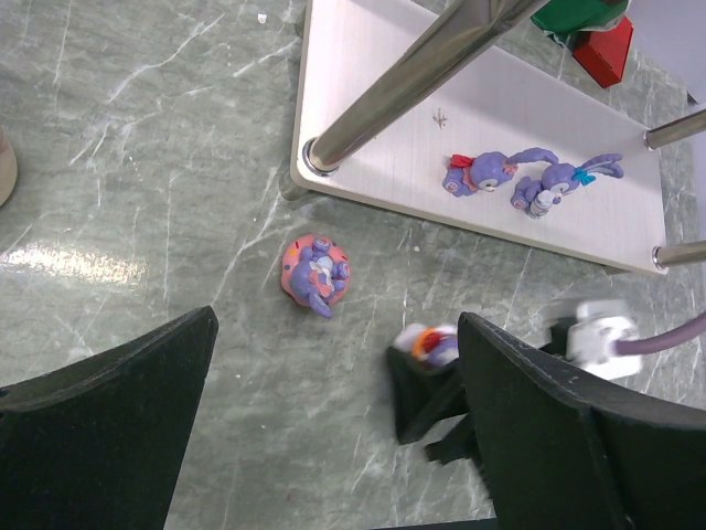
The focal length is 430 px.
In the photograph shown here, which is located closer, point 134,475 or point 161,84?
point 134,475

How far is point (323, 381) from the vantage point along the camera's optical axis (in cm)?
36.6

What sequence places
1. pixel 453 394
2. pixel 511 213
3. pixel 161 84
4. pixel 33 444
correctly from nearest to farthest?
pixel 33 444, pixel 453 394, pixel 161 84, pixel 511 213

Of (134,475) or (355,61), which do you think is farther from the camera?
(355,61)

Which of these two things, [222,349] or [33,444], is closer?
[33,444]

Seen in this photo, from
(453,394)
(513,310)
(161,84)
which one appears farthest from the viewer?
(513,310)

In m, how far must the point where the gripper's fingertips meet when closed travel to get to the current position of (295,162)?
0.194

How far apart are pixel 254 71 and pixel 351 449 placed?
340 mm

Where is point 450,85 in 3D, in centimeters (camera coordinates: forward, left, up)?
(40.0, -9.2, 16.9)

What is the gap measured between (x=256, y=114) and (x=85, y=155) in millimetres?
138

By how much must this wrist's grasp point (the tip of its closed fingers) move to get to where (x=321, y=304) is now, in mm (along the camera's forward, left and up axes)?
(146, 15, -7)

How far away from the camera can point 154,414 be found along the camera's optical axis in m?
0.107

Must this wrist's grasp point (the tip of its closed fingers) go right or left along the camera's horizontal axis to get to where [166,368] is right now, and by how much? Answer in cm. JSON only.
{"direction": "left", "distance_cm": 4.3}

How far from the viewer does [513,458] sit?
9.6 centimetres

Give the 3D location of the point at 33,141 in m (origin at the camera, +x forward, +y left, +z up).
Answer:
(0.292, 0.217, 0.086)

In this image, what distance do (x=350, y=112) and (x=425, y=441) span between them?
0.302 meters

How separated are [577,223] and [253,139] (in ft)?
1.132

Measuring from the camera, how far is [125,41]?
330 mm

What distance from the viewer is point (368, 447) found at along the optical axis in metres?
0.377

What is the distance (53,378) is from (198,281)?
0.820 feet

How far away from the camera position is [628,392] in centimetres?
7.9

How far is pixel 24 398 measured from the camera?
2.91 inches

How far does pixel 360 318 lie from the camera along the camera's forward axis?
1.284ft

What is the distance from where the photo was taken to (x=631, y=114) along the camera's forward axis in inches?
26.82

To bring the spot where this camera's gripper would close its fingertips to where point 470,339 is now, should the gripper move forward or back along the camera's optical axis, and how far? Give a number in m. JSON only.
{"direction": "back", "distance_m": 0.019}

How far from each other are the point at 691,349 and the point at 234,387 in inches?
27.50

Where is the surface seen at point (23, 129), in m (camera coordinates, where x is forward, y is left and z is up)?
(0.290, 0.223, 0.094)
